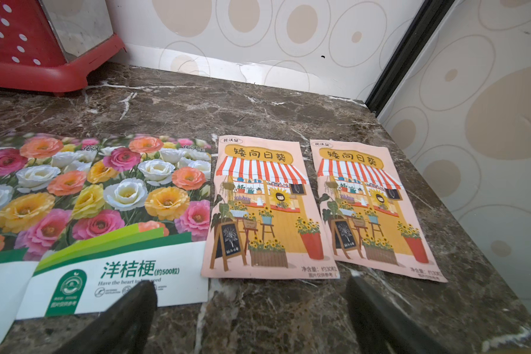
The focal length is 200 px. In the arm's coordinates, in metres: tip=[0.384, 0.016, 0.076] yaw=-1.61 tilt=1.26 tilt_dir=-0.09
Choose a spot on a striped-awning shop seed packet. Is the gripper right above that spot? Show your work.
Striped-awning shop seed packet: at (372, 226)
Where the gripper would land: (237, 321)
Offset right in the image: about 0.139 m
Offset up in the image: about 0.084 m
Image right, in the arm's axes = (cos(yaw), sin(yaw)) = (cos(-1.61), sin(-1.61)) = (-0.039, -0.999)
Image up, in the arm's axes = (-sin(yaw), cos(yaw)) = (0.999, -0.039)
Move = offset right * image right + offset up * image up = 0.139 * (-0.039, -0.999) + 0.084 * (0.999, -0.039) = (0.078, -0.142) m
Goal = tip + move = (0.384, 0.016) + (0.078, -0.142) = (0.462, -0.126) m
Distance to move = sqrt(0.078^2 + (-0.142)^2) = 0.162 m
Lined up (within 0.02 m)? 0.162 >= 0.02, so no
